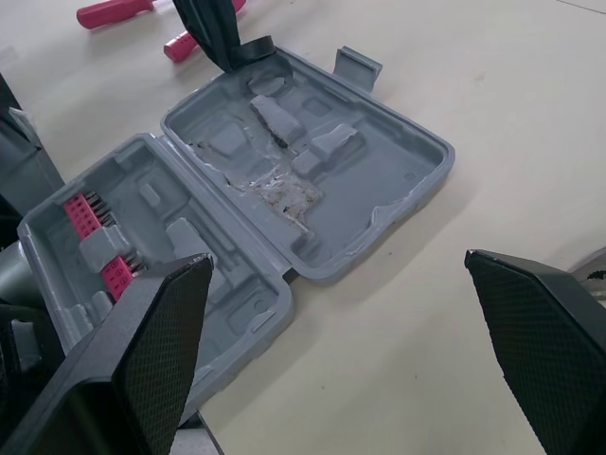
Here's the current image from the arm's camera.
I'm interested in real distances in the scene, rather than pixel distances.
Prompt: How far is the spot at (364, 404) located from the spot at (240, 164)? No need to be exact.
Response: around 7 inches

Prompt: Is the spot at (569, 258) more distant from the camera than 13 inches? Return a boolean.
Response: false

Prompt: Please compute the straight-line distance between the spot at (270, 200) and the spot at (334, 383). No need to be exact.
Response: around 5 inches

